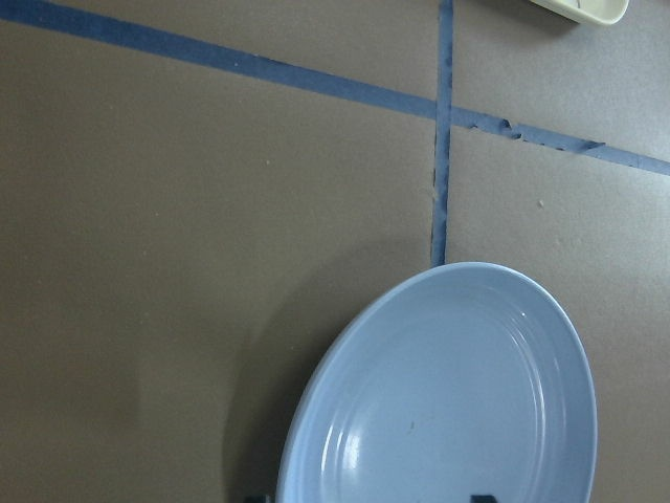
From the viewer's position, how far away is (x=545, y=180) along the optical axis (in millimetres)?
302

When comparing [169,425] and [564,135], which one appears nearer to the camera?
[169,425]

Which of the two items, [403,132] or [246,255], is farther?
[403,132]

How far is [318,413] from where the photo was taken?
206 millimetres

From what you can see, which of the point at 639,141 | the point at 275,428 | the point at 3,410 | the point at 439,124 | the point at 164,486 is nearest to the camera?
the point at 3,410

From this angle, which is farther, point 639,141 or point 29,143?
point 639,141

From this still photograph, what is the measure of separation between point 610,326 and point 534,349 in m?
0.090

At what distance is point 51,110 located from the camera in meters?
0.171

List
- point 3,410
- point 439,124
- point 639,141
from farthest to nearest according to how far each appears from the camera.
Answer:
point 639,141, point 439,124, point 3,410

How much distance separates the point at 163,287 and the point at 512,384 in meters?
0.202

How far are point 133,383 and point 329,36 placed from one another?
0.565 ft

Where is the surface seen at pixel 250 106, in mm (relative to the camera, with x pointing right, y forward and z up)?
(-36, 207, 63)

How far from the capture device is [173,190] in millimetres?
192

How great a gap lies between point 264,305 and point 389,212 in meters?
0.079

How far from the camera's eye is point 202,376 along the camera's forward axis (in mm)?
197

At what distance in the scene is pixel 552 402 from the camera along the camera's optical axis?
0.956 ft

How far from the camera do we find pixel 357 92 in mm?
234

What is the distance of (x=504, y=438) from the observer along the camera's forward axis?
279mm

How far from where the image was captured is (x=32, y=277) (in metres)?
0.169

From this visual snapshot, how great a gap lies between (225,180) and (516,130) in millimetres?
180

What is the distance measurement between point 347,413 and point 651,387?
27.0 centimetres

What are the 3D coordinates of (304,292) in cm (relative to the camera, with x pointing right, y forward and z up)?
(-1.4, 22.0, -1.7)

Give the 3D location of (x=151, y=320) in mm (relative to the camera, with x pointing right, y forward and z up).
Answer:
(-71, 188, -25)
